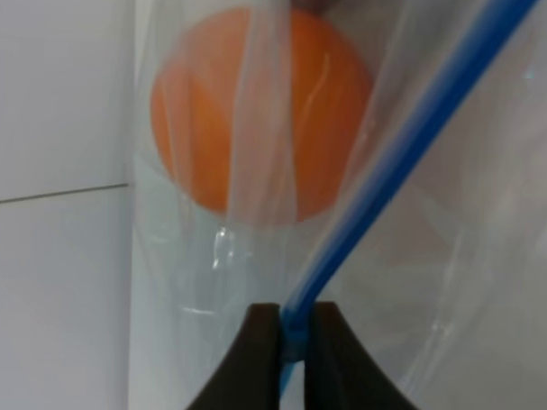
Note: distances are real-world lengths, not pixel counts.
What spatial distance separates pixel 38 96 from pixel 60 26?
44 millimetres

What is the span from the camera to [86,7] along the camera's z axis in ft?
1.008

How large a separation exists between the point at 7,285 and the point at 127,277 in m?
0.081

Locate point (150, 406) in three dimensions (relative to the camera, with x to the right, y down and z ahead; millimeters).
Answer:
(-79, 129, 354)

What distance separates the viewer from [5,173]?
0.343 meters

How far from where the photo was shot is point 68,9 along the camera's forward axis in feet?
1.006

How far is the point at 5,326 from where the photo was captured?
380mm

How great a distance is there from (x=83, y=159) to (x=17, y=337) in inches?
5.48

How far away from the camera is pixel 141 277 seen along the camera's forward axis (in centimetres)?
32.9

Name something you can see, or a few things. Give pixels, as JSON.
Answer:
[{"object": "zipper strip", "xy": [393, 154]}, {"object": "orange fruit", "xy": [256, 109]}]

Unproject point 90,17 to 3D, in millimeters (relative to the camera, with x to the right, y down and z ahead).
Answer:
(-102, -105, 310)

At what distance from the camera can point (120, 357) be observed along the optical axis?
38.1 centimetres

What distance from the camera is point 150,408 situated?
35.5 centimetres

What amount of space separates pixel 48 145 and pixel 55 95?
0.032 metres

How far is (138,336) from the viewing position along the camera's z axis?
1.131 feet
